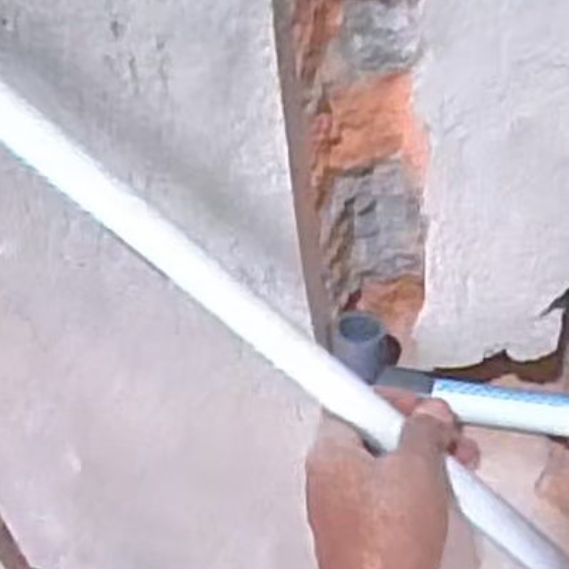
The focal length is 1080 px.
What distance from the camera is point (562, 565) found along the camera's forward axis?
0.584 meters

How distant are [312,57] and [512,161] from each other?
0.099 metres

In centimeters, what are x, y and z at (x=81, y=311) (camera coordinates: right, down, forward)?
(-10.8, 1.5, 58.2)

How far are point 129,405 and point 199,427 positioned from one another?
43mm

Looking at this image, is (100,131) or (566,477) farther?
(566,477)

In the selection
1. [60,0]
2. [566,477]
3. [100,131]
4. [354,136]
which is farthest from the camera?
[566,477]

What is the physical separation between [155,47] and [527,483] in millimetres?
336

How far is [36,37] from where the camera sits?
1.493 feet

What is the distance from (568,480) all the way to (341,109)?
27.7 centimetres

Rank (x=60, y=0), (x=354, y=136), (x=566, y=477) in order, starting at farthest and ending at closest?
(x=566, y=477), (x=354, y=136), (x=60, y=0)

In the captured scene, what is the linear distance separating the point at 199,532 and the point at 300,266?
0.986 ft

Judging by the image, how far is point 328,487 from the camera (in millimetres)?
491

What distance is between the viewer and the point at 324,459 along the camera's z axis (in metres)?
0.500

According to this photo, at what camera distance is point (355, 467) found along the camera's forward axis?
1.608ft

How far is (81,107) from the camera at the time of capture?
18.71 inches

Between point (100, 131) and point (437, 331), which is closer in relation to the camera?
point (100, 131)

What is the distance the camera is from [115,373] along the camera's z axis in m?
0.618

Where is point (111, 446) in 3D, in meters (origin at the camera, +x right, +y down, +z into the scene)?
(-0.110, 0.103, 0.685)

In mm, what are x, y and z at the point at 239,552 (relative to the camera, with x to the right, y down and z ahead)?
(-32, 191, 756)

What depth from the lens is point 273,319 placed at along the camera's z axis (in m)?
0.504

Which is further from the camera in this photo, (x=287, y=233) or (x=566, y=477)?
(x=566, y=477)

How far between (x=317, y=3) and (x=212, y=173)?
0.086 metres

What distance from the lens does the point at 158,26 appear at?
43.9cm
